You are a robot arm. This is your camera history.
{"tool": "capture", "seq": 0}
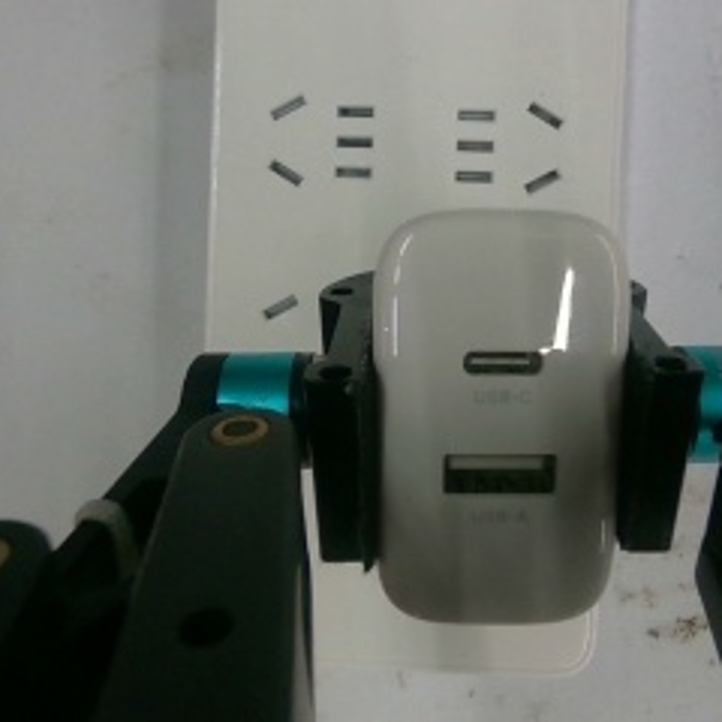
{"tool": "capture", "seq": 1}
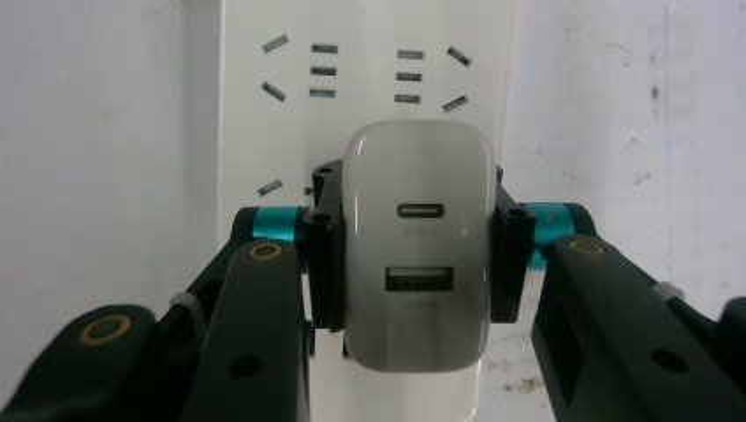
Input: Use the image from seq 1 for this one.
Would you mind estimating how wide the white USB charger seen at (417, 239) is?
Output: approximately 2.4 cm
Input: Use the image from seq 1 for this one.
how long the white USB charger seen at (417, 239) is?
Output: approximately 4.4 cm
